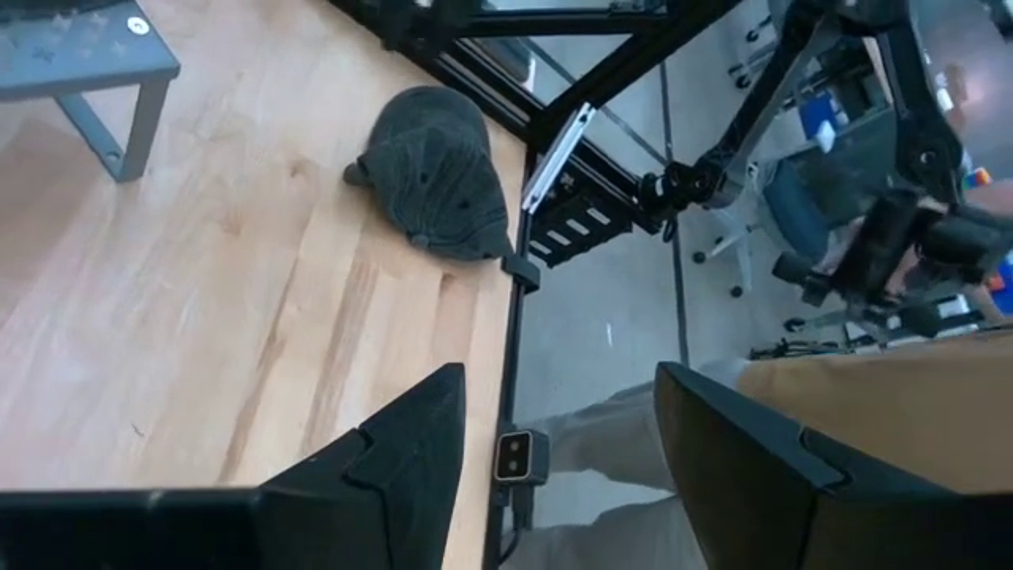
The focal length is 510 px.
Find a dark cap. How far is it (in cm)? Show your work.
Position in the image: (423, 165)
Endpoints: (380, 114), (507, 233)
Size in the image = √((507 − 380)² + (233 − 114)²) = 174 px
True size ≈ 18.0 cm
Distance from the camera = focal length × true size ÷ size in the image = 510 × 18.0 ÷ 174 = 52.8 cm
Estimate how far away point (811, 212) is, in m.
2.85
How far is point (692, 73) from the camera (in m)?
4.03
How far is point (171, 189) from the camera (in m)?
0.39
